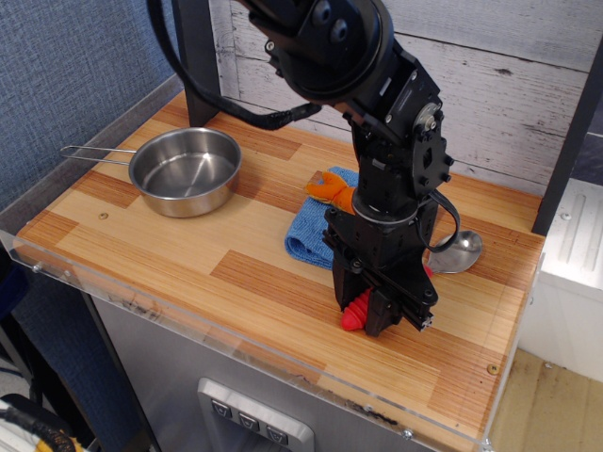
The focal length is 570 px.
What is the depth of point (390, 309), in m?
0.37
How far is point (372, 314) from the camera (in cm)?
38.4
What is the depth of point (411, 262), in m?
0.37
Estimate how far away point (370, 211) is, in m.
0.34
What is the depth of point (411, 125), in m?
0.28
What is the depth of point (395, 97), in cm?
26.6
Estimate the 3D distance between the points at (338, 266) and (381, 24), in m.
0.20
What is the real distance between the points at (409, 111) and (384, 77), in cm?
2.7
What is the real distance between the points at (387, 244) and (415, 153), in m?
0.07
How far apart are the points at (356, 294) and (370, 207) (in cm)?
10.6
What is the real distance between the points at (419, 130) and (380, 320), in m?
0.15
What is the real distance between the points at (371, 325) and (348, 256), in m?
0.05
